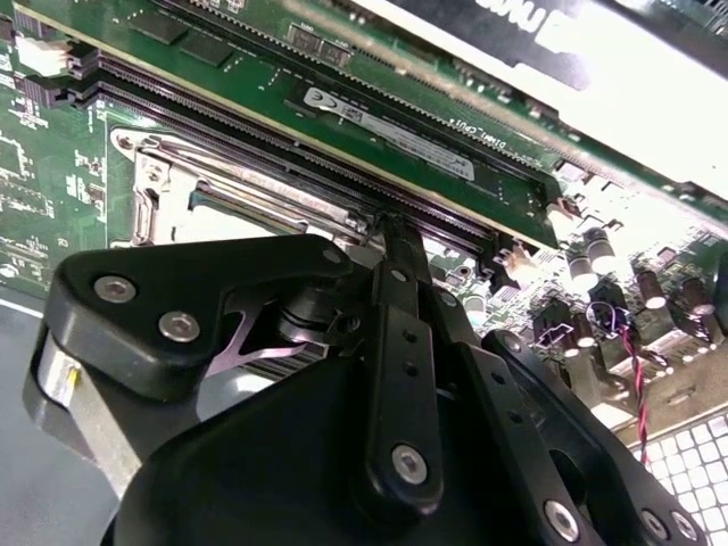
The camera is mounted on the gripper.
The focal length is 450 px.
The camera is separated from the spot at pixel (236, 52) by 0.113 meters.
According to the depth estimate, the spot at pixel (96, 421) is 0.072 meters from the camera.
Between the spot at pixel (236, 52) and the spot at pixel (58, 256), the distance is 0.145 meters.
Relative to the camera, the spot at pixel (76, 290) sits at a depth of 0.070 meters.
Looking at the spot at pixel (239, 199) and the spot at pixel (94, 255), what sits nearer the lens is the spot at pixel (94, 255).
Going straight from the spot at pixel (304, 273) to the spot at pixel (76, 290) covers 0.046 meters.
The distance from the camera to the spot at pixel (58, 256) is 0.201 meters.
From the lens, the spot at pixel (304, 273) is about 0.103 meters away.
